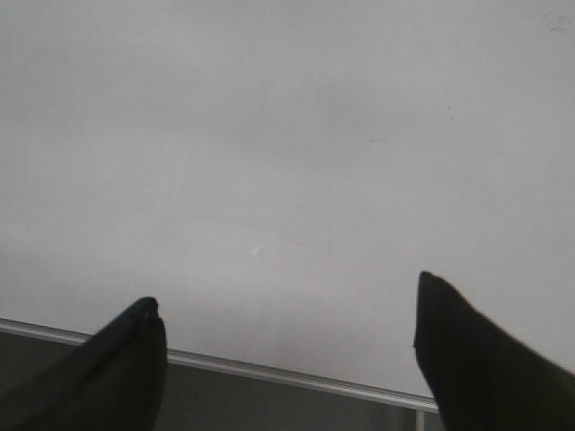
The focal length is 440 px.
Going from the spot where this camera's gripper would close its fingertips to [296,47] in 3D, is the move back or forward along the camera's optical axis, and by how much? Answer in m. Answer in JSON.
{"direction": "forward", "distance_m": 0.184}

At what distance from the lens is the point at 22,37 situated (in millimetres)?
321

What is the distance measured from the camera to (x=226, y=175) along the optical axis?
0.349 m

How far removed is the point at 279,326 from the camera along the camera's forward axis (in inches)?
16.20

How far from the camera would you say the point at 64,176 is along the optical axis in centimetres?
36.8

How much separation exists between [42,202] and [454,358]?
1.243 ft

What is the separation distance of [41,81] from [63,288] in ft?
0.646

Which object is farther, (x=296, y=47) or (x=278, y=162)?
(x=278, y=162)

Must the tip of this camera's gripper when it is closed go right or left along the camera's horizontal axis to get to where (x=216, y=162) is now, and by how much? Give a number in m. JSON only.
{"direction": "left", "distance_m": 0.056}

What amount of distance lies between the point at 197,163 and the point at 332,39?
138 mm

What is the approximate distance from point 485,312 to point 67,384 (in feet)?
1.200

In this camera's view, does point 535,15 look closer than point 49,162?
Yes

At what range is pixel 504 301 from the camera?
0.365 meters

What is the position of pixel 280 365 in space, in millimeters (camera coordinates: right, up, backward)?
(-4, -158, -435)

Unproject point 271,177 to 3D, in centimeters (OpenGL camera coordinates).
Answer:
(-1.0, 2.2, -34.5)

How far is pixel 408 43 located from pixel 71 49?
0.774 ft

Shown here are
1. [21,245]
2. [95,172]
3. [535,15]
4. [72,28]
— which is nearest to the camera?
[535,15]

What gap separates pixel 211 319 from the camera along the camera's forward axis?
1.376 feet

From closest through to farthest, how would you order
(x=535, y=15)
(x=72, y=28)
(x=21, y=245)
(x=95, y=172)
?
1. (x=535, y=15)
2. (x=72, y=28)
3. (x=95, y=172)
4. (x=21, y=245)

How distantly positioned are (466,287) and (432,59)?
0.186m

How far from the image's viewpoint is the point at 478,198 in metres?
0.330

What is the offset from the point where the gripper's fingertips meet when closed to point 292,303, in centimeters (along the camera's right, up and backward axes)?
(0.4, -5.6, -28.1)

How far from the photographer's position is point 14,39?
1.059 feet

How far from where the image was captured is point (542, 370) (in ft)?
0.248

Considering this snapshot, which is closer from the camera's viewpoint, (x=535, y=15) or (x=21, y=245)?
(x=535, y=15)

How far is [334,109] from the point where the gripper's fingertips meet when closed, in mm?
225

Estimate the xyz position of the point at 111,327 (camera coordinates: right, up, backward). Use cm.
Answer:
(-3.7, -2.6, -9.5)
